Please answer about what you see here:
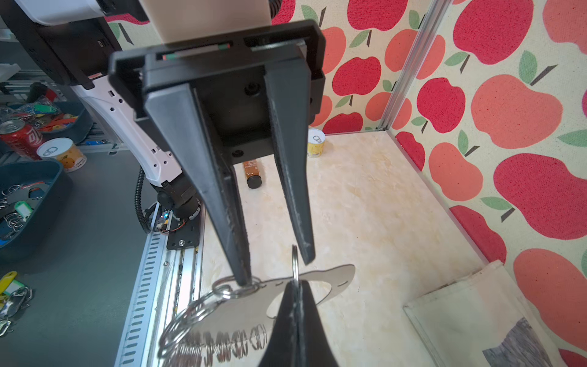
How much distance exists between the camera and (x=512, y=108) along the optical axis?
0.487 metres

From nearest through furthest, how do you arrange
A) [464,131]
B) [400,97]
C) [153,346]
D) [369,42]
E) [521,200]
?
[153,346], [521,200], [464,131], [369,42], [400,97]

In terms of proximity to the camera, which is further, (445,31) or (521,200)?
(445,31)

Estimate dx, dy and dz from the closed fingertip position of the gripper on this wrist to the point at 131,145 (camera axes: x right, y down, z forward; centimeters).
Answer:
(-29.7, -10.0, 27.5)

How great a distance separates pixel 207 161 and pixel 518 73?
704 millimetres

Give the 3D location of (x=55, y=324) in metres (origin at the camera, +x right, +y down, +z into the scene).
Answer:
(-0.455, 0.263, 0.388)

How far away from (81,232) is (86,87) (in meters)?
0.384

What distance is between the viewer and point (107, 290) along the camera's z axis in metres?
0.429

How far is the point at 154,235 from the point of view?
50.7 centimetres

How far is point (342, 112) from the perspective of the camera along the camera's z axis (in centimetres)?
83.5

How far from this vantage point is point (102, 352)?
1.213 ft

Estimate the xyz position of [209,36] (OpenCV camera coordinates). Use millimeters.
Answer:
(-41, -62, 98)

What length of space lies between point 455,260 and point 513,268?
0.130m

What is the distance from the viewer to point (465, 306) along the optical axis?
0.384 metres

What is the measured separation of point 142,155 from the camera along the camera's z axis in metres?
0.380

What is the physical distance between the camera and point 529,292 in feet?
1.595

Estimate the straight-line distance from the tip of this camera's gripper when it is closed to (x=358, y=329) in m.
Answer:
0.431

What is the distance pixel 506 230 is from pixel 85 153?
1.228 metres

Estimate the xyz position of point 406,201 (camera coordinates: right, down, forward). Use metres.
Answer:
(0.343, 0.076, 0.644)

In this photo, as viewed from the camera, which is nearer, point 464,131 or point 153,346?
point 153,346

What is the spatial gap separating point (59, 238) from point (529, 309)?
1.063m

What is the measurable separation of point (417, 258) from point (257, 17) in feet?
1.992

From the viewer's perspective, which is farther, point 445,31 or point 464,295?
point 445,31

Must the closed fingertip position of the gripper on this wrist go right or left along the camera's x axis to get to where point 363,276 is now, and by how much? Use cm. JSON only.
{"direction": "right", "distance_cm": 16.2}

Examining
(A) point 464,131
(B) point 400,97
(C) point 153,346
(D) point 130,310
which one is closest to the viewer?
(C) point 153,346

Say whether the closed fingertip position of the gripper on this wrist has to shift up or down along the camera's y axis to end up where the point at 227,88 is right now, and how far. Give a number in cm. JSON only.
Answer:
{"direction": "up", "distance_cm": 8.7}

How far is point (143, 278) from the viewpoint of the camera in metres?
0.447
